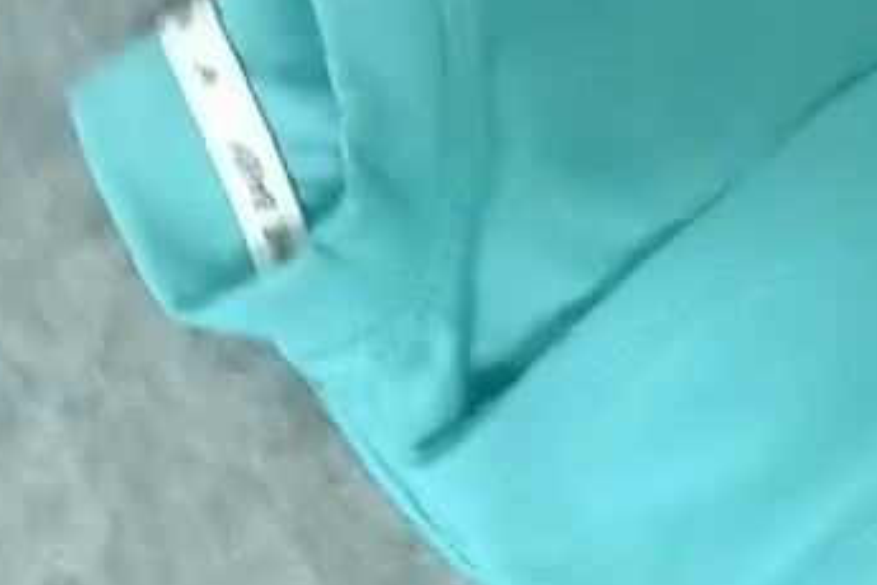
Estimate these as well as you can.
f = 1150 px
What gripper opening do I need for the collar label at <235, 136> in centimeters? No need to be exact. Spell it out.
One centimetre.
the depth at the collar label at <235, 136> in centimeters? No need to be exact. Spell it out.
Twenty centimetres.
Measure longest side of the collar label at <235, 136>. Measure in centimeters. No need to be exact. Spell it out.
Five centimetres.
